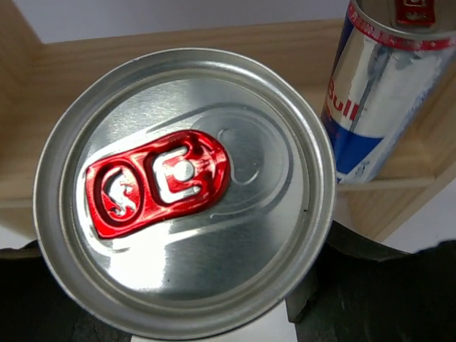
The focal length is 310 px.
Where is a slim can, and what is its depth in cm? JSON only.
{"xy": [410, 17], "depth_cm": 13.0}
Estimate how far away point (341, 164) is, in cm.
21.0
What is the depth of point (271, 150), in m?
0.084
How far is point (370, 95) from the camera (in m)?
0.155
